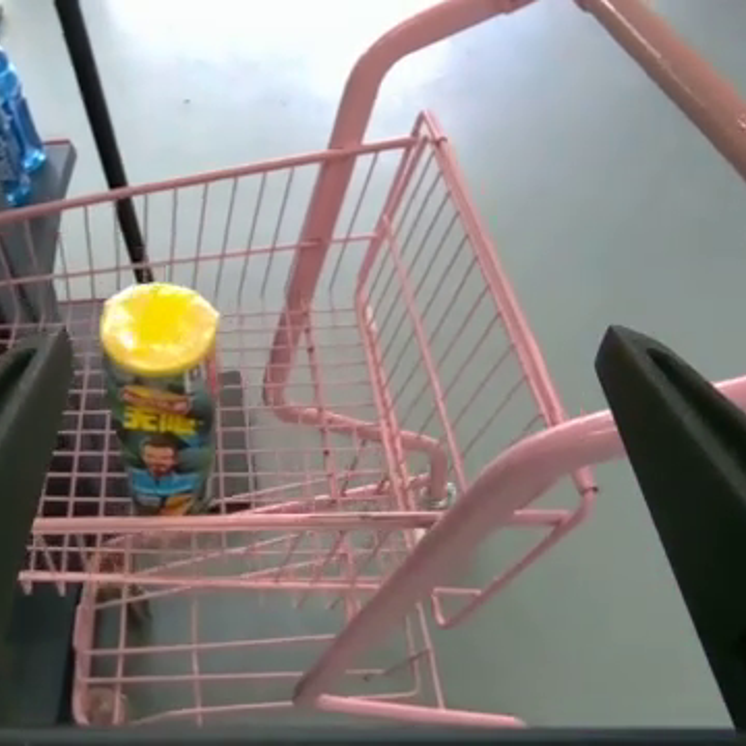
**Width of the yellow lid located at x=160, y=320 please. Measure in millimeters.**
65 mm.

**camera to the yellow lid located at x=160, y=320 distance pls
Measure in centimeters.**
39.3 cm.

